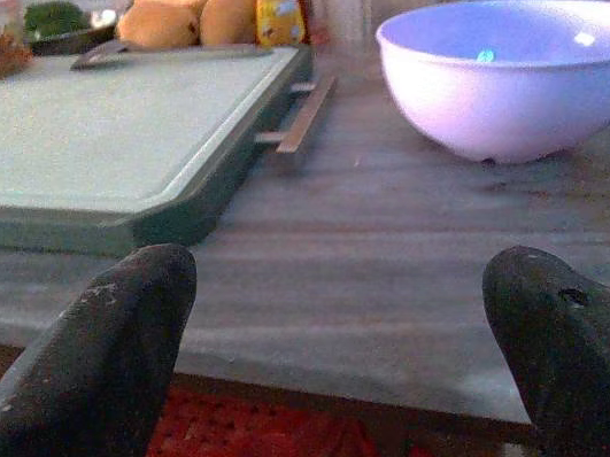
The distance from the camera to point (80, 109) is 339 mm.
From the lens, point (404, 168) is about 251 mm away.
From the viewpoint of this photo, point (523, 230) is 202 mm away.
